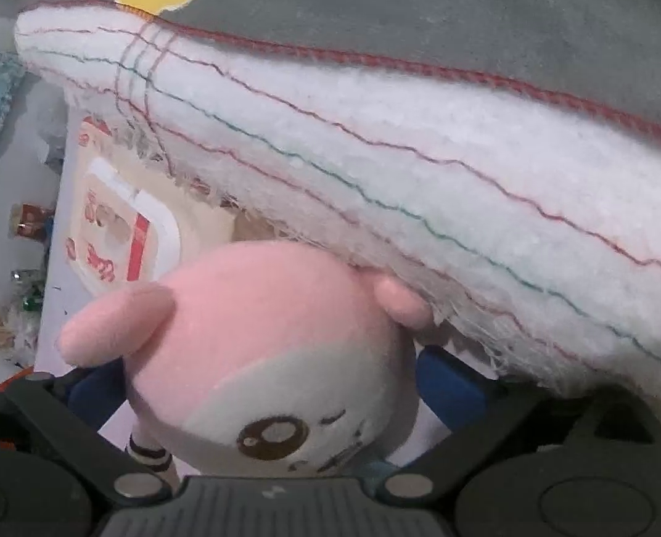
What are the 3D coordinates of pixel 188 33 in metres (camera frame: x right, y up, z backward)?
(-0.042, 0.072, -0.124)

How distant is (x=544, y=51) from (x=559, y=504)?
2.99 inches

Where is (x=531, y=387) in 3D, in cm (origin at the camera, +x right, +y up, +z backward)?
(4.5, -2.6, -9.4)

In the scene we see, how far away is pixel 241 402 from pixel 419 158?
0.067 metres

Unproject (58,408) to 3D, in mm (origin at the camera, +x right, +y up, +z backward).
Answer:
(-50, -27, -74)

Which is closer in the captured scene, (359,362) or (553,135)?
(553,135)

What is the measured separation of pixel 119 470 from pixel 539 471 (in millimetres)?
63

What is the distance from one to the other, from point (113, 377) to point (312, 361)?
51 mm

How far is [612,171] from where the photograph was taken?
66 mm

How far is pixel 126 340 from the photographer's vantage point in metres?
0.100

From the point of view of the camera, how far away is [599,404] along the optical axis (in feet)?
0.260

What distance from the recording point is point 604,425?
76mm

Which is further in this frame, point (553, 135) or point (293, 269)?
point (293, 269)

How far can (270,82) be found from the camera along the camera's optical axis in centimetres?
10.6

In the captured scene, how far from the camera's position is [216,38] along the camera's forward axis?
0.117 m

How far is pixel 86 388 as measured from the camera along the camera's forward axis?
0.306 feet

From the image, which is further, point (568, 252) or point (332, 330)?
point (332, 330)

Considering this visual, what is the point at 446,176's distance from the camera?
0.271 ft

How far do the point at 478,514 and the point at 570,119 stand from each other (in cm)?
6.4

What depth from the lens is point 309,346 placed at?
108 mm

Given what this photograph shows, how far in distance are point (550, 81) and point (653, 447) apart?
0.067 metres
